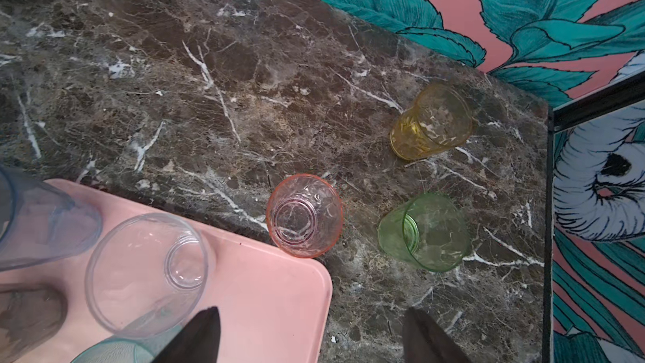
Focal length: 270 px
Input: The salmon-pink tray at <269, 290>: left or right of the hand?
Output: Left!
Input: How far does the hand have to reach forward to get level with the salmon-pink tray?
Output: 18 cm in the pointing direction.
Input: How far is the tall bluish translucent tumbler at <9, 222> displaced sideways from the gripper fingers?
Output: Looks like 21 cm left.
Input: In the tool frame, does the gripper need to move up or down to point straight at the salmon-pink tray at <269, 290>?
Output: For pointing at the salmon-pink tray at <269, 290>, the required vertical shift in the end effector's frame is down.
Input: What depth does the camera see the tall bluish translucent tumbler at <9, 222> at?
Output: The camera is 19 cm from the tall bluish translucent tumbler at <9, 222>.
